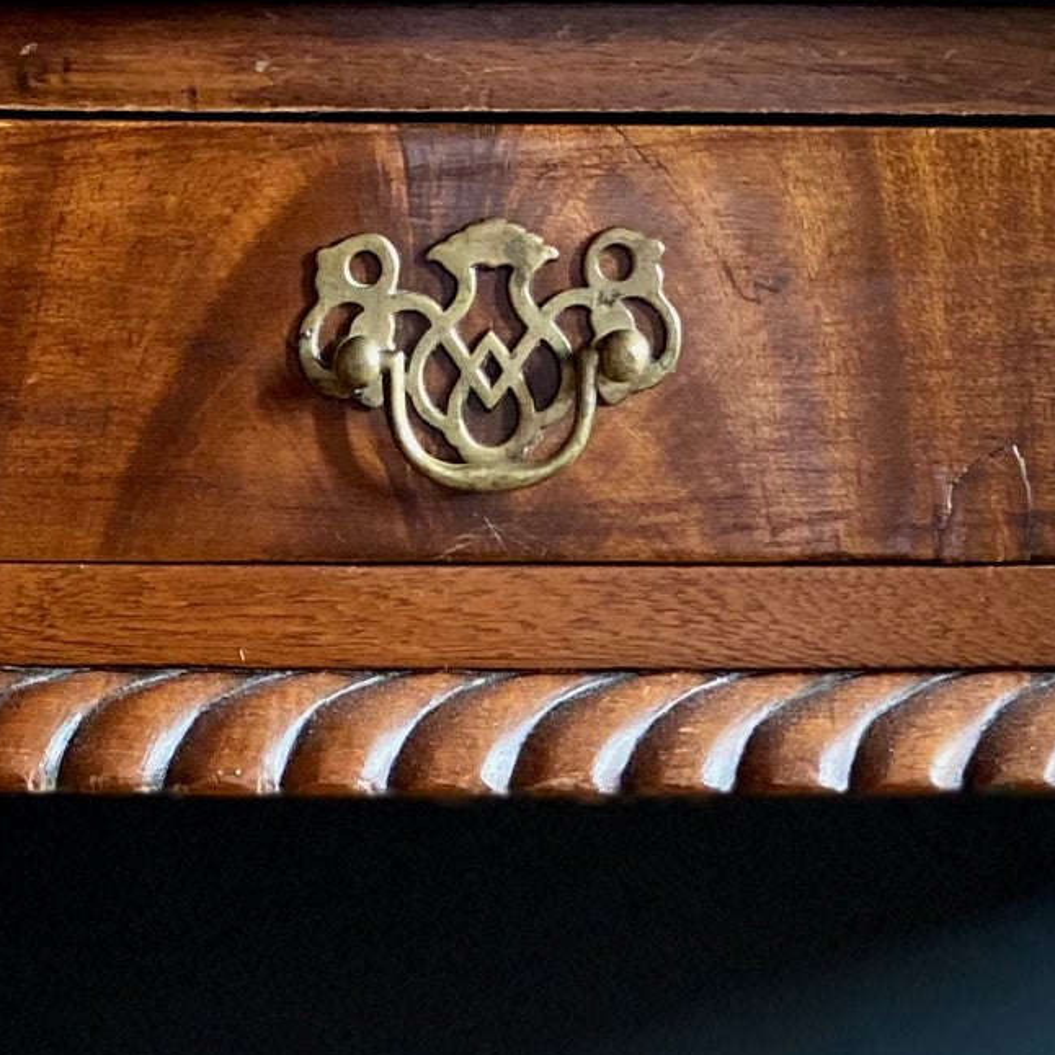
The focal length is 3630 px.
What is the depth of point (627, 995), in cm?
146.7
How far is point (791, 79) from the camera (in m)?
0.94
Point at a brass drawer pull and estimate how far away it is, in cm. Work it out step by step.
Position in the image: (489, 355)
Edge pixels: (301, 355), (678, 340)
Size in the image = sqrt((678 - 301)**2 + (355 - 340)**2) = 377 px
Physical size ~ 9.9 cm
Distance from the camera = focal length * physical size / size in the image = 3630 * 9.9 / 377 = 95.3 cm
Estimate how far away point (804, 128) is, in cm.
94.4
